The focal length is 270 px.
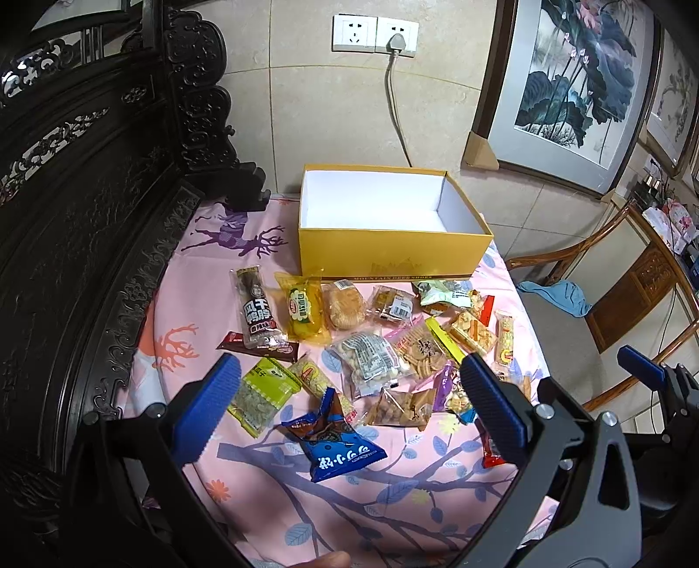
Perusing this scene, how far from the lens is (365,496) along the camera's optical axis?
251mm

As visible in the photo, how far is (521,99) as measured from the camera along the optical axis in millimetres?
430

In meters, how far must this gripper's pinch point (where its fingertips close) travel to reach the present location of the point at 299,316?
0.25

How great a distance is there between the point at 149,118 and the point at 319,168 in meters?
0.38

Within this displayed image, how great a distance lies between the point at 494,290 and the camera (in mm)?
483

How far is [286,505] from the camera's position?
0.769ft

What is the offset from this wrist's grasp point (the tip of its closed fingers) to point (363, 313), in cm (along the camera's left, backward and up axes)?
(-2.2, -27.3, -1.8)

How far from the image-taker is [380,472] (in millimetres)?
273

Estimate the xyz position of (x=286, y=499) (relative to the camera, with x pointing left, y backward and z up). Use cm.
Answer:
(7.6, -24.0, -27.1)

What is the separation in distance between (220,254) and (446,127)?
1.909 ft

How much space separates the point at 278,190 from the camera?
65.4cm

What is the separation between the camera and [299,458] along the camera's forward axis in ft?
0.92

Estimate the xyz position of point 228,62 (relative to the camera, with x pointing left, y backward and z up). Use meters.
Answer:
(0.253, -0.386, 0.453)

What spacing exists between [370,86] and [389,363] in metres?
0.53

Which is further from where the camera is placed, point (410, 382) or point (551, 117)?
point (551, 117)

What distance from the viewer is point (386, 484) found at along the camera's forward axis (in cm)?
26.2

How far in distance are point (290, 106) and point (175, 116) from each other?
25.1 cm

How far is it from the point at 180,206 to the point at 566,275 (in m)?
1.36

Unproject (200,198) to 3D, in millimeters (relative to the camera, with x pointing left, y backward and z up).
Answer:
(336, -528, 180)

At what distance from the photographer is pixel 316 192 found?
1.890 feet

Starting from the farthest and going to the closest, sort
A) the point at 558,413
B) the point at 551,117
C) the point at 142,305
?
the point at 551,117, the point at 142,305, the point at 558,413

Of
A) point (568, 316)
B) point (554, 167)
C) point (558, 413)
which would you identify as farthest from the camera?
point (568, 316)

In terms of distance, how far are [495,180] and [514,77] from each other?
1.025ft

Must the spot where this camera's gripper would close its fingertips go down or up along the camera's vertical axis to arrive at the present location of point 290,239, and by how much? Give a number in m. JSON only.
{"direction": "up", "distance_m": 0.113}

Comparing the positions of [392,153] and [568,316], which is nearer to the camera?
[392,153]

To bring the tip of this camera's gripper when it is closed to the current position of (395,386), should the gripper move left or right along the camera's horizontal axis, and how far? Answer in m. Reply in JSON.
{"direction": "right", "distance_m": 0.061}

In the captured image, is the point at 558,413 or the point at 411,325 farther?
the point at 411,325
